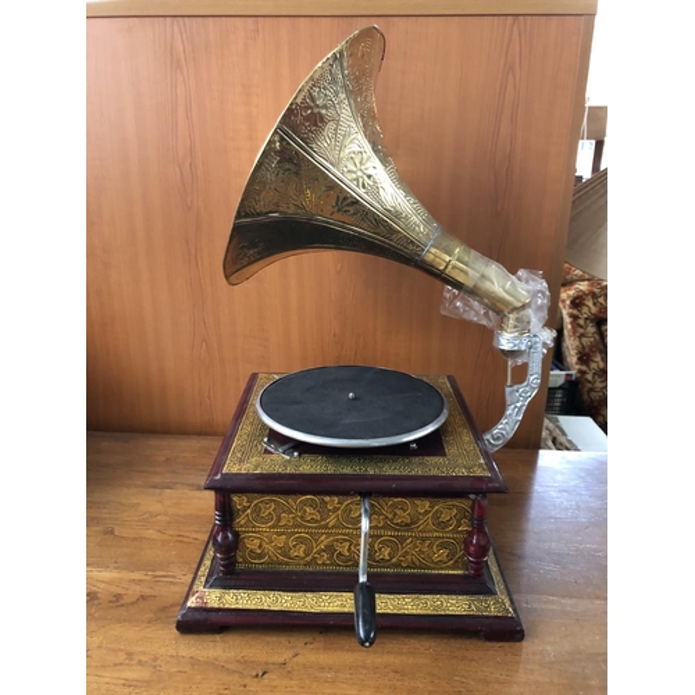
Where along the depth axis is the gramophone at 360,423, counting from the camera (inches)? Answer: The gramophone at 360,423 sits about 33.5 in away.
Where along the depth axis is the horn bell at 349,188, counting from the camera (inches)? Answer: The horn bell at 349,188 sits about 34.6 in away.
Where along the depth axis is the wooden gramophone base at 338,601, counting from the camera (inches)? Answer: The wooden gramophone base at 338,601 sits about 33.3 in away.
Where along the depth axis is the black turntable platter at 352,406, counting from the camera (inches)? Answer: The black turntable platter at 352,406 sits about 35.2 in away.
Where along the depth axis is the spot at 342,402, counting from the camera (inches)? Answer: The spot at 342,402 sits about 35.6 in away.
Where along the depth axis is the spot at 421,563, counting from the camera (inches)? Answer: The spot at 421,563 sits about 34.1 in away.
